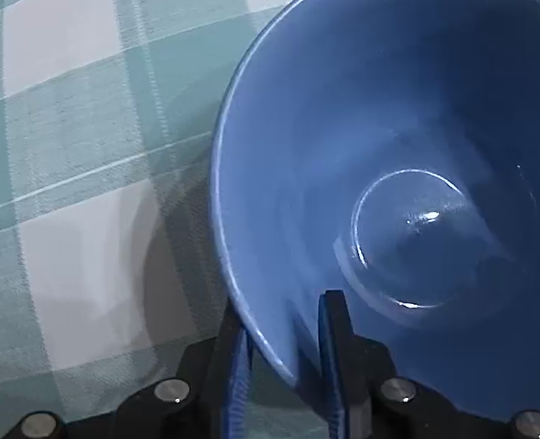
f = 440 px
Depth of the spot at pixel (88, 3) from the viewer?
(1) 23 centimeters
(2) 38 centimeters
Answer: (1)
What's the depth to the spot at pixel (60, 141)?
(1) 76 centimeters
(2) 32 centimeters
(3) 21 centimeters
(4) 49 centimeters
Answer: (3)
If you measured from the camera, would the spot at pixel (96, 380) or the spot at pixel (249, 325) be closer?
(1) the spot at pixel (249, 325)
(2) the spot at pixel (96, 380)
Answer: (1)
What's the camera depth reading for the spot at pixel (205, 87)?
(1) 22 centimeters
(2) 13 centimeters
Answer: (1)
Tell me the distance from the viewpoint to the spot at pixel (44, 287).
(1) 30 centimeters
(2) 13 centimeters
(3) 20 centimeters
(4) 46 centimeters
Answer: (3)
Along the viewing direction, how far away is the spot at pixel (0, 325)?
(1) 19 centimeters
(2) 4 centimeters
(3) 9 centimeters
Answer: (1)
